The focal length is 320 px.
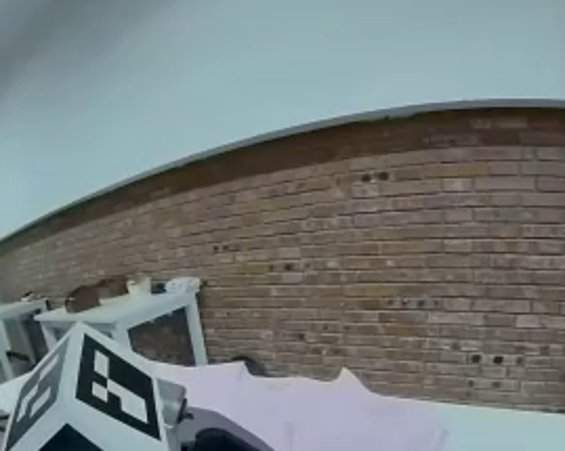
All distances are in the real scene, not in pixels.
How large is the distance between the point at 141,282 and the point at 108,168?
705 mm

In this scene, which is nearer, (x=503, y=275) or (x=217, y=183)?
(x=503, y=275)

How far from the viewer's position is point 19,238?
2.611 metres

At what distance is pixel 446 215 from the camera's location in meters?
1.222

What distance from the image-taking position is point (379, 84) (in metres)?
1.199

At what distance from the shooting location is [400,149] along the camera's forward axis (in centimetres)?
129.4

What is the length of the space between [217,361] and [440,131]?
1584 millimetres

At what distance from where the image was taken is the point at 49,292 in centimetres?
242.2

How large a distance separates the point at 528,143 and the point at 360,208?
0.706m

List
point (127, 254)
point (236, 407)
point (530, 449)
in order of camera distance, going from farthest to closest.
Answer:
point (127, 254) → point (236, 407) → point (530, 449)

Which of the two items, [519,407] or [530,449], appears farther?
[519,407]

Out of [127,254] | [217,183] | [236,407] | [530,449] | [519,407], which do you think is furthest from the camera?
[127,254]

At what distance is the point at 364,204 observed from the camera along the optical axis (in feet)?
4.441

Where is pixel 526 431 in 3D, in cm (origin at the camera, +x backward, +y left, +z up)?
(-27.1, -29.9, -21.7)

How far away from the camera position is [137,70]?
5.439 feet

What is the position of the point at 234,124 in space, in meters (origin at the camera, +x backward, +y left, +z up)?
(-1.445, 0.206, 0.449)

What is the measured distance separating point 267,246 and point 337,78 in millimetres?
776

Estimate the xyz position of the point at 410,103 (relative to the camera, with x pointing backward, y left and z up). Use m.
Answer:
(-1.156, -0.454, 0.456)

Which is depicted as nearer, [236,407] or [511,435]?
[511,435]

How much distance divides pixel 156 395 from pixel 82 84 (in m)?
2.296

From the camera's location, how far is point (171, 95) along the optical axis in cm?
157.4

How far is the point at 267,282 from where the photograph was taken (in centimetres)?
153.5

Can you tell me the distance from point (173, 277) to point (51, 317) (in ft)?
2.391
